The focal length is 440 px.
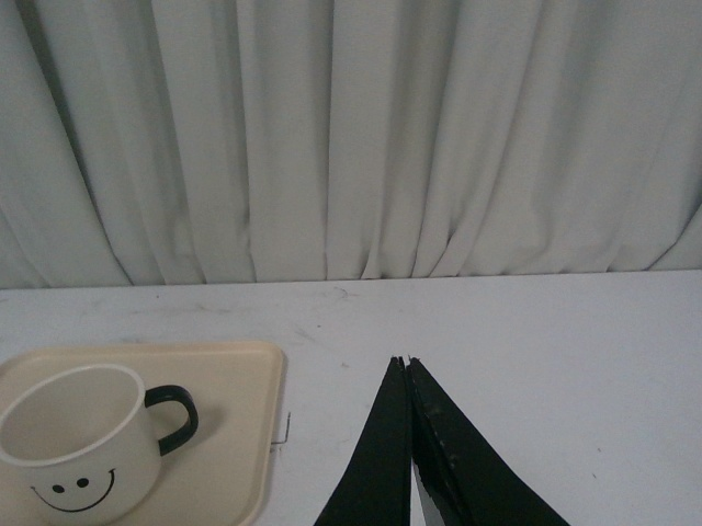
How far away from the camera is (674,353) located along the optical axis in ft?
1.64

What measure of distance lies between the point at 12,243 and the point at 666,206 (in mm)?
871

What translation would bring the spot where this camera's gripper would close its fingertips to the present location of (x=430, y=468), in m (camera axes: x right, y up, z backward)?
(0.006, -0.012, 0.025)

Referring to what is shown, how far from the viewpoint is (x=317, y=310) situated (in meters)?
0.57

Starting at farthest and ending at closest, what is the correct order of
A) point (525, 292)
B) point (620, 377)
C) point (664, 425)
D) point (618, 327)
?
point (525, 292)
point (618, 327)
point (620, 377)
point (664, 425)

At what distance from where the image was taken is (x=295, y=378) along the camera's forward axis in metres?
0.47

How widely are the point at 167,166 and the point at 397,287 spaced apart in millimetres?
337

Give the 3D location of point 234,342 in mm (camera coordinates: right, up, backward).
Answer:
(-133, -84, -496)

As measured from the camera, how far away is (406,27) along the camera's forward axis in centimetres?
44.5

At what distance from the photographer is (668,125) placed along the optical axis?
0.52 metres

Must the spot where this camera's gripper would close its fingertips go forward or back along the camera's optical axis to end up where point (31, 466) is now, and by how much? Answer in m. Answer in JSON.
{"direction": "forward", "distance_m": 0.165}

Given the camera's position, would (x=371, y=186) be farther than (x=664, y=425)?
Yes

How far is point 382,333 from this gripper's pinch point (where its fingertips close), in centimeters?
43.8

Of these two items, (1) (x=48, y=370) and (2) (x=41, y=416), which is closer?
(2) (x=41, y=416)

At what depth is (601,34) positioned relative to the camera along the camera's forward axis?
462 millimetres

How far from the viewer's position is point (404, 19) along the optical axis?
0.44 meters

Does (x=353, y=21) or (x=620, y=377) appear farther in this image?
(x=620, y=377)

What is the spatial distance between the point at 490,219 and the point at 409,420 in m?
0.54

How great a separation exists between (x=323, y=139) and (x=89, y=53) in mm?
253

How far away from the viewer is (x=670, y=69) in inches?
18.75

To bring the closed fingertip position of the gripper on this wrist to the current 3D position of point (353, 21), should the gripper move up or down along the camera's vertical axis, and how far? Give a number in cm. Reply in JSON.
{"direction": "up", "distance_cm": 26.4}

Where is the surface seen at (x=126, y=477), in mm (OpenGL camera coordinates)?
(-161, -150, -310)

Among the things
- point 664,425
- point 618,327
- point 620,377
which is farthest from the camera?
point 618,327

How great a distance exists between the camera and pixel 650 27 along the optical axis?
1.483 feet

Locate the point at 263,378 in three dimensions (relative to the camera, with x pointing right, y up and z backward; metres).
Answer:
(-0.093, -0.117, -0.463)

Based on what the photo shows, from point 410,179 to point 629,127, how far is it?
26.3 cm

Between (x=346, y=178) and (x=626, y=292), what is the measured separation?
428 millimetres
